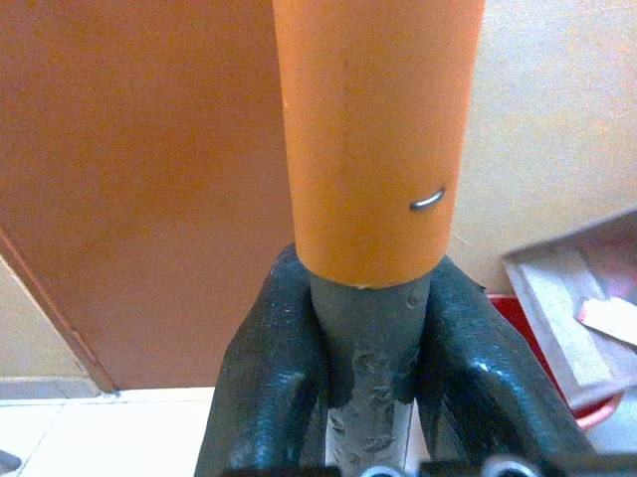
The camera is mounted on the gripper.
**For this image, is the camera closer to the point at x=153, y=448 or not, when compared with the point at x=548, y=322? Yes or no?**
No

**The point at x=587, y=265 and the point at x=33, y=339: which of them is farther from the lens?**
Probably the point at x=33, y=339.

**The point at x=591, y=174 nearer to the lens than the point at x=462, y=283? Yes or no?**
No

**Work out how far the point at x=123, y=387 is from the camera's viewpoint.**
0.894 m from the camera.

